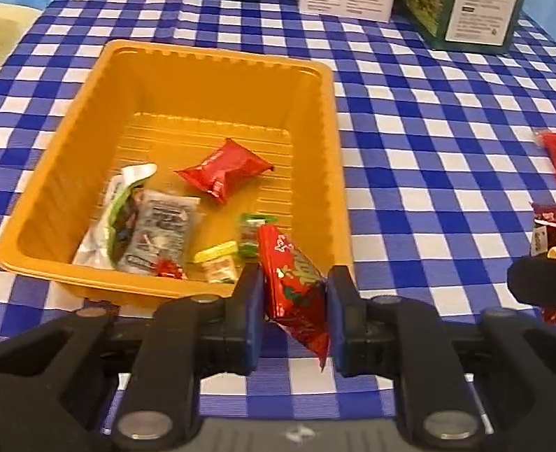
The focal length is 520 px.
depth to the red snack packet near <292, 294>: 142 mm
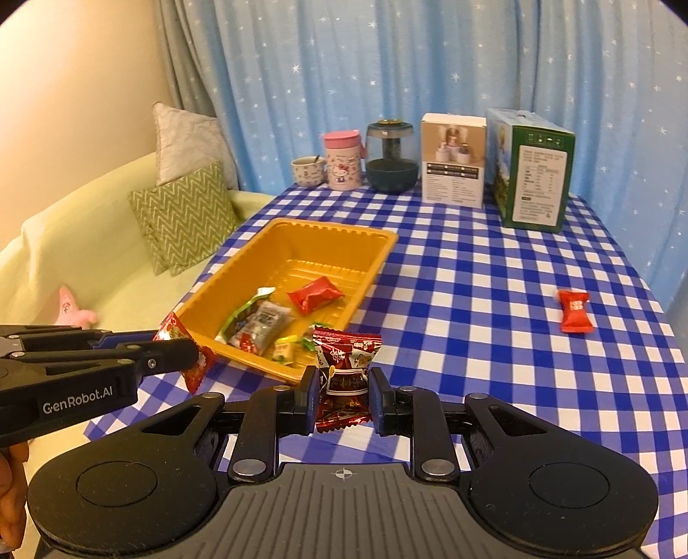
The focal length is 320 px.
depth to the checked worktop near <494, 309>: 408 mm
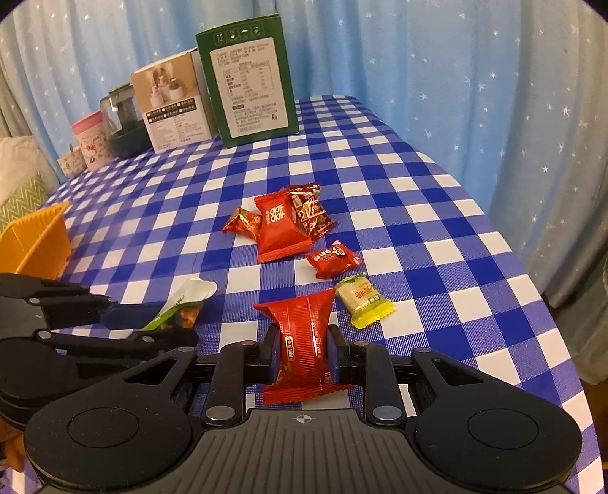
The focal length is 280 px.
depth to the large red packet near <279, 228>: 236 mm
